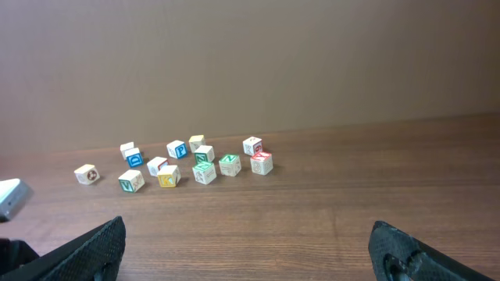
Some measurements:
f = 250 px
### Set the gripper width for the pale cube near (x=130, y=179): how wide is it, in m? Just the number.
0.044

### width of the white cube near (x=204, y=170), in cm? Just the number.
3.8

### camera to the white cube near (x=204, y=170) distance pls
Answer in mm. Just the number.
458

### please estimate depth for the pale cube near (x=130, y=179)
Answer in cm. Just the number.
46.5

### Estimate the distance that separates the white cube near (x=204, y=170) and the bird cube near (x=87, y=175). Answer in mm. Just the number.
261

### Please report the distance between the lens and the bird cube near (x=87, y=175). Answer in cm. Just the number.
52.1

